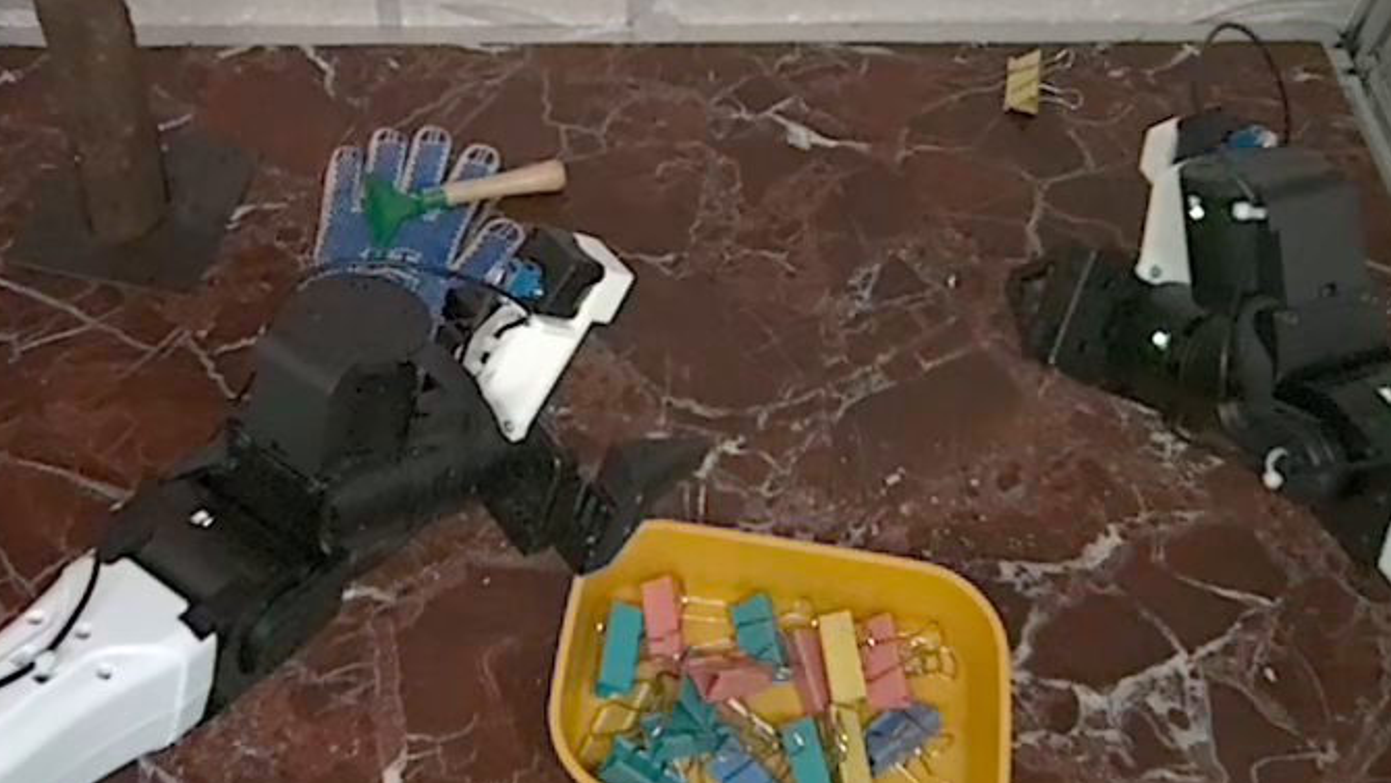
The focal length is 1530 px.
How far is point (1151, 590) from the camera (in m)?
0.94
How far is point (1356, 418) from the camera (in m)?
0.56
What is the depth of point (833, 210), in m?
1.13
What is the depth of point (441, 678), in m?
0.90
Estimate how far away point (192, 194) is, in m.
1.13
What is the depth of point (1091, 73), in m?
1.21
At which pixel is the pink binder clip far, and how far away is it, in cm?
(885, 634), 88.4 cm
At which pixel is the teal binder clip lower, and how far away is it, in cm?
(621, 644), 88.9 cm
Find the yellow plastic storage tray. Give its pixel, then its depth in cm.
(823, 688), 87.3 cm
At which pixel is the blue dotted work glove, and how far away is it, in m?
(457, 231), 1.111 m
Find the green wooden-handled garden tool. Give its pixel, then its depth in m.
(391, 206), 1.120 m
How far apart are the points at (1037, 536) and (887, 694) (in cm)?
15.9
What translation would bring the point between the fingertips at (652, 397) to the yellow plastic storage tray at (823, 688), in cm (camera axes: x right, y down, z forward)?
10.2, 18.1, 10.1
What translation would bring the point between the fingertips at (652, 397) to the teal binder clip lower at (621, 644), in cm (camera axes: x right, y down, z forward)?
-1.2, 16.1, 11.7
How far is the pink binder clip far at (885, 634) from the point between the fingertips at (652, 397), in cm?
23.6
